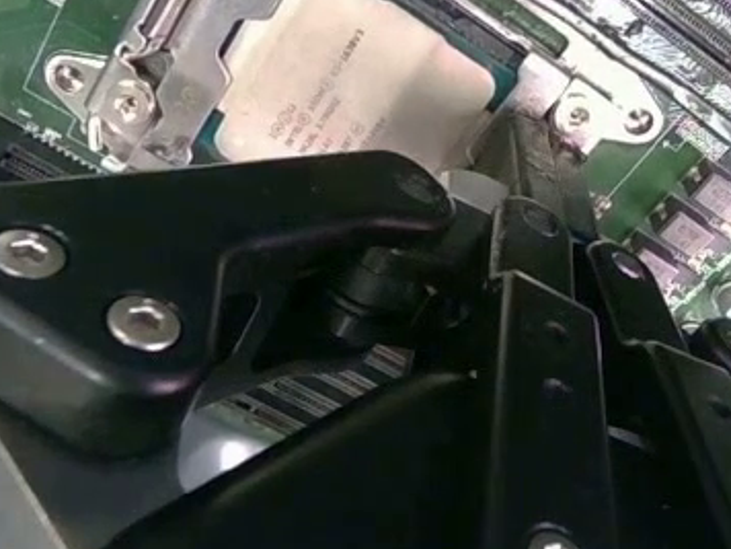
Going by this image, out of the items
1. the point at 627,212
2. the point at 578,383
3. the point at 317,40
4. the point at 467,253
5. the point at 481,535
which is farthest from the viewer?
the point at 627,212

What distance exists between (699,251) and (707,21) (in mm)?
48

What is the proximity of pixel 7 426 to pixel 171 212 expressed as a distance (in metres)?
0.03

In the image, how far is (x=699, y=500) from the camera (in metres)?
0.08

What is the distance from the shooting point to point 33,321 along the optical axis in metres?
0.07

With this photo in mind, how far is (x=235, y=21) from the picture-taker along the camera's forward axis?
5.74 inches

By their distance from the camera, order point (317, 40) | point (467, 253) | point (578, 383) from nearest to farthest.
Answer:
point (578, 383), point (467, 253), point (317, 40)

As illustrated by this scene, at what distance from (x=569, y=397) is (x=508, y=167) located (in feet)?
0.22

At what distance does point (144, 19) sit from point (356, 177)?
0.06m

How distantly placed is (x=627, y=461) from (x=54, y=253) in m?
0.06

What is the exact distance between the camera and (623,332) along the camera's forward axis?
10.6 centimetres

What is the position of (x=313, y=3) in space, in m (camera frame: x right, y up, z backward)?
(-0.009, 0.048, -0.142)

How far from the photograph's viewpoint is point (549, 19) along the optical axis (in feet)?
0.47

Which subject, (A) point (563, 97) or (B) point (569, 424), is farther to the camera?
(A) point (563, 97)

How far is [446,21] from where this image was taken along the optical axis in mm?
143

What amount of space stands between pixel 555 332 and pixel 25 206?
2.20 inches

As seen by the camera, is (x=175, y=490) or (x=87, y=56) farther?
(x=87, y=56)

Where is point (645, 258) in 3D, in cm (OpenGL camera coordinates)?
(5.8, 0.3, -16.3)

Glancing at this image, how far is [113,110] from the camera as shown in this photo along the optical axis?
16.1 cm

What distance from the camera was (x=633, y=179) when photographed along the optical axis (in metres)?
0.16

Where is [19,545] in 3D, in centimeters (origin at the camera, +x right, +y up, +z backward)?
(-2.7, -2.2, -7.1)

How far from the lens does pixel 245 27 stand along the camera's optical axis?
146mm

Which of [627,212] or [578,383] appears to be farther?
[627,212]
